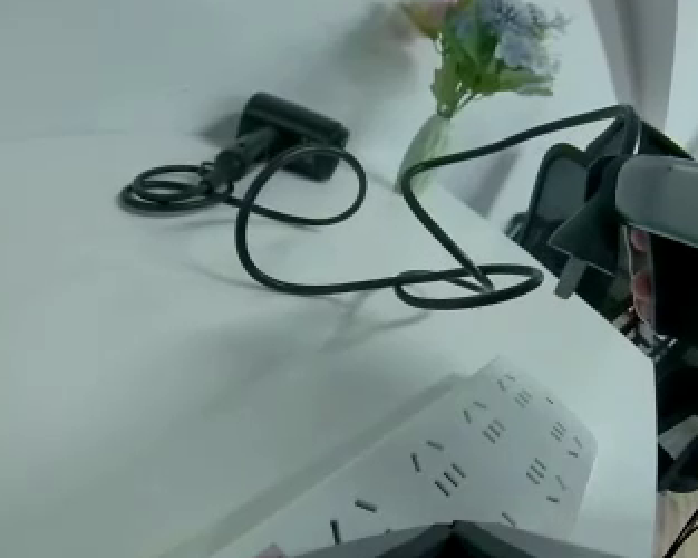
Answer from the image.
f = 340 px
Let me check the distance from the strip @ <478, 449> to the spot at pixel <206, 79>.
Around 46.5 cm.
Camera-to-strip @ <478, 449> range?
It's 13.0 cm away.
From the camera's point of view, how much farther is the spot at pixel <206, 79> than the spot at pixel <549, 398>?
The spot at pixel <206, 79> is farther by 21.3 cm.
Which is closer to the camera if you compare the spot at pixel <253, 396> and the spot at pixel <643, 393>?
I'd say the spot at pixel <253, 396>.
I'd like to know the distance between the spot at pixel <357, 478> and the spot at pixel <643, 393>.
Around 42.2 cm.
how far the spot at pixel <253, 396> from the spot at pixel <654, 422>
It comes to 41.3 cm.
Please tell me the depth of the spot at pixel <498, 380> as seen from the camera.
Somewhere near 17.7 cm.
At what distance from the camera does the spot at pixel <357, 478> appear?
I'd estimate 10.7 cm.
